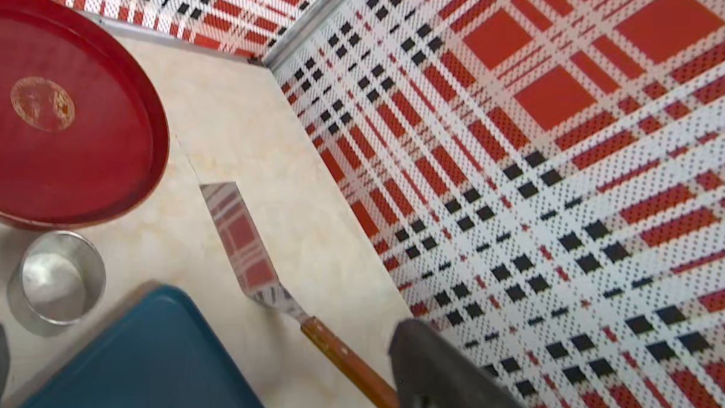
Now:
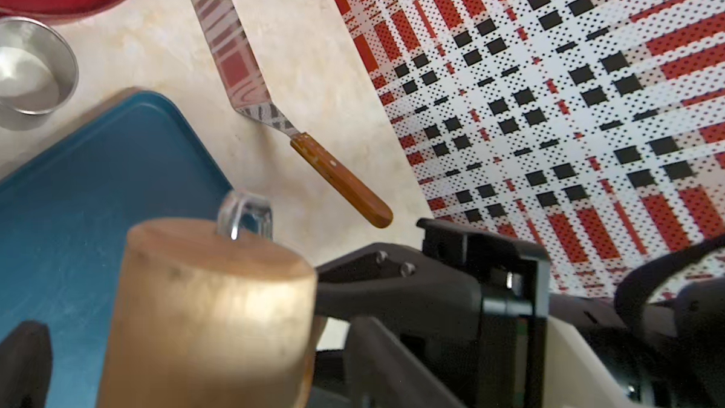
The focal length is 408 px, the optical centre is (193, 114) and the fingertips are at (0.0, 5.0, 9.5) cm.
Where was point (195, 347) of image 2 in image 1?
out of view
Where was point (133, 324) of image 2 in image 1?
out of view
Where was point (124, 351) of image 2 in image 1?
out of view
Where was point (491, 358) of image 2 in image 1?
out of view
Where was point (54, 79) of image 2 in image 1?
[83, 283]
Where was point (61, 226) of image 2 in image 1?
out of view
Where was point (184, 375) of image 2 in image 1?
out of view
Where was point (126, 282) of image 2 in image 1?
out of view
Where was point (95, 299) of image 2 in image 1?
out of view
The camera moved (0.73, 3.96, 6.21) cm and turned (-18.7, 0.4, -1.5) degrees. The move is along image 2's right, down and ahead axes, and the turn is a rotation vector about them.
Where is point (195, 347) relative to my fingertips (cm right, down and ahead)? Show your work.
In image 1: out of view, so can't triangulate
Estimated depth ≈ 7.7 cm
Right of the camera ≈ 0.0 cm
Down from the camera ≈ 4.1 cm
From the fingertips = (right, down, depth) - fingertips = (0.0, 4.1, 7.7) - (0.0, 5.0, 9.5) = (0.0, -0.9, -1.8) cm
Between the fingers? maybe
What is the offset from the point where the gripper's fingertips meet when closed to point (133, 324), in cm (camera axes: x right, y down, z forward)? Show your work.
In image 1: out of view, so can't triangulate
Estimated depth ≈ 8.1 cm
Right of the camera ≈ -1.2 cm
Down from the camera ≈ 3.9 cm
From the fingertips = (right, down, depth) - fingertips = (-1.2, 3.9, 8.1) - (0.0, 5.0, 9.5) = (-1.2, -1.1, -1.4) cm
Between the fingers? maybe
